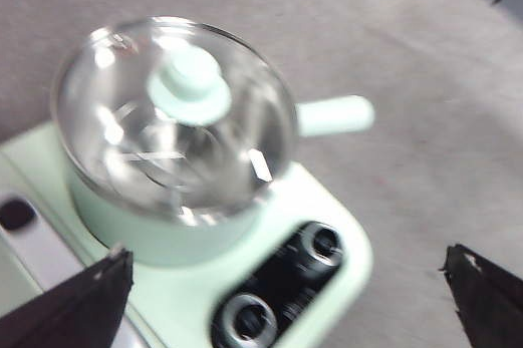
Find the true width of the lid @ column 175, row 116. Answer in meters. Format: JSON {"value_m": 0.154}
